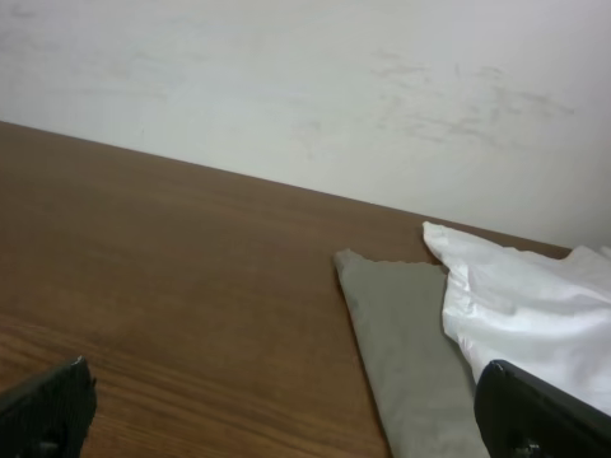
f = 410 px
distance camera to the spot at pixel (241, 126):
61.6 cm.
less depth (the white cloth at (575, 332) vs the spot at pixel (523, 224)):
The white cloth at (575, 332).
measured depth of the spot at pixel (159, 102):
61.4 cm.
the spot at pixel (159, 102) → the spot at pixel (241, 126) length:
13.0 cm.
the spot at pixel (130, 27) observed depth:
57.1 cm.
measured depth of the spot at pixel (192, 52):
57.8 cm.
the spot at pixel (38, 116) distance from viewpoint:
64.7 cm.
